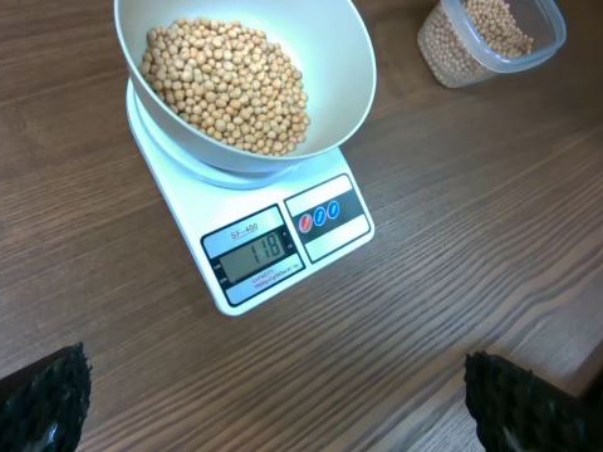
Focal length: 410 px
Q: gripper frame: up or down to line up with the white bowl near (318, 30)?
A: up
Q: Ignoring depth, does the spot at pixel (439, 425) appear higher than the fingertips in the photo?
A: no
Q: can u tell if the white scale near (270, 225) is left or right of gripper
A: left
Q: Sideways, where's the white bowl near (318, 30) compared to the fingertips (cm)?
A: 2.4 centimetres to the right
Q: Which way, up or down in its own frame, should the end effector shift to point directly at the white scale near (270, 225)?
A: down
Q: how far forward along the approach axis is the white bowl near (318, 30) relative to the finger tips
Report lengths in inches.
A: 10.7 inches
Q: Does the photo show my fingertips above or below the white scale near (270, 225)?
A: below
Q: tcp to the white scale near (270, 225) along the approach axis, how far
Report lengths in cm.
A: 20.6 centimetres
